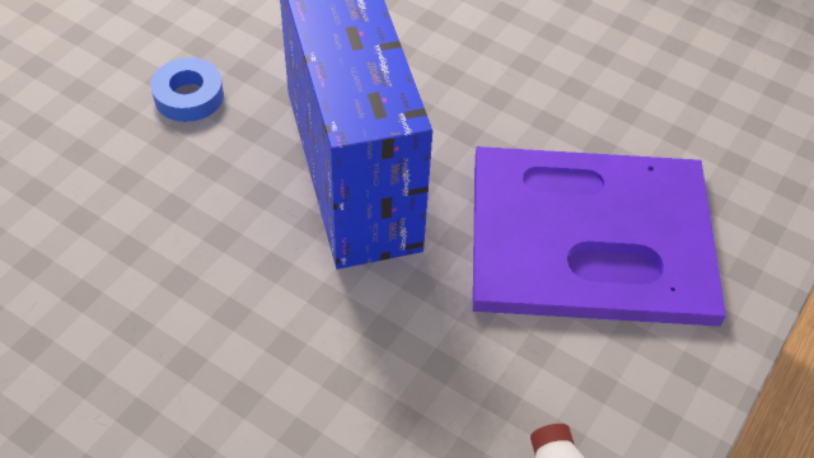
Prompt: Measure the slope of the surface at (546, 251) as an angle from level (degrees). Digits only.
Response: 0

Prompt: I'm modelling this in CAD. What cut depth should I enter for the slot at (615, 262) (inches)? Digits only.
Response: 0.5

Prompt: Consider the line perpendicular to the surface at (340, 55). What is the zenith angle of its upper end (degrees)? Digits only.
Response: 0

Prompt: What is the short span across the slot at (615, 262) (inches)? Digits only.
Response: 1.6

